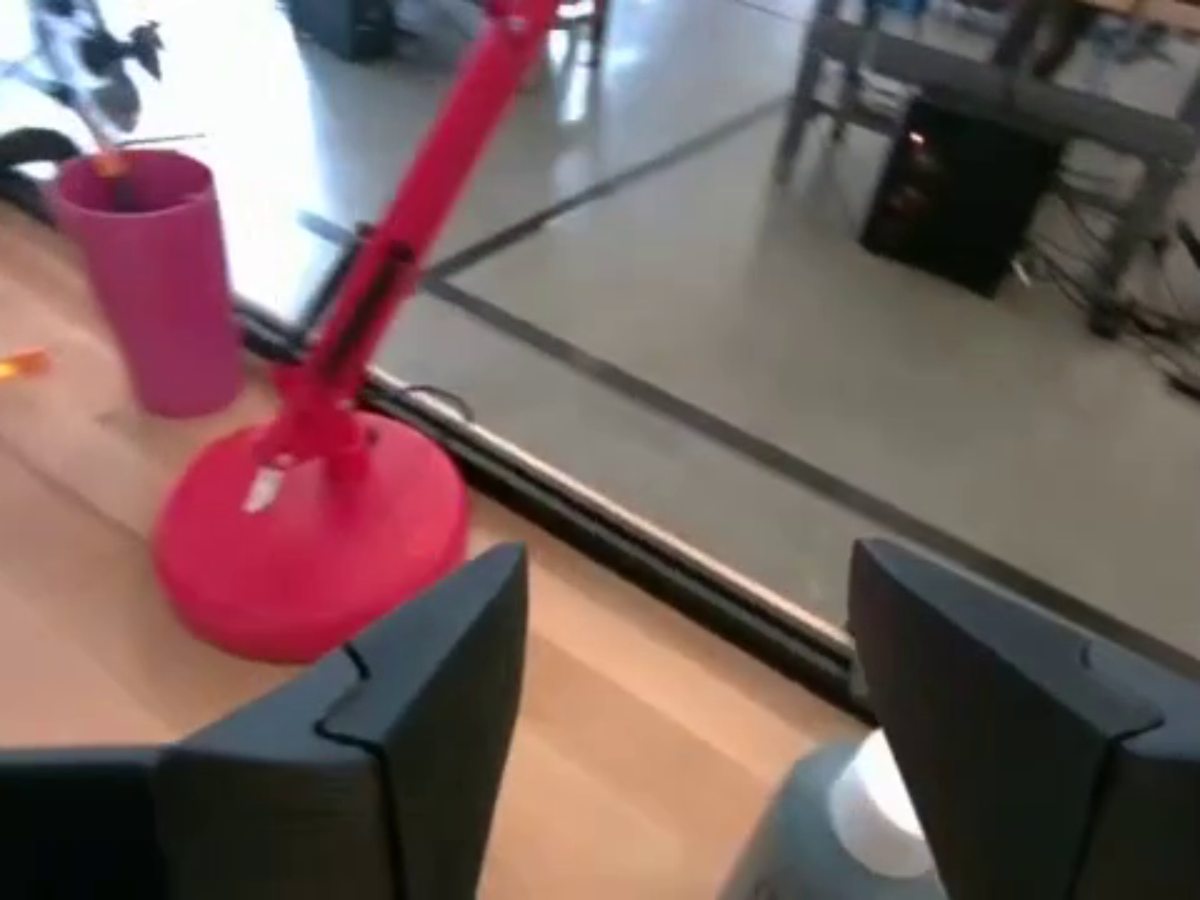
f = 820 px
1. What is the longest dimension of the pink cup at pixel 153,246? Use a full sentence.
The overall length of the pink cup at pixel 153,246 works out to 141mm.
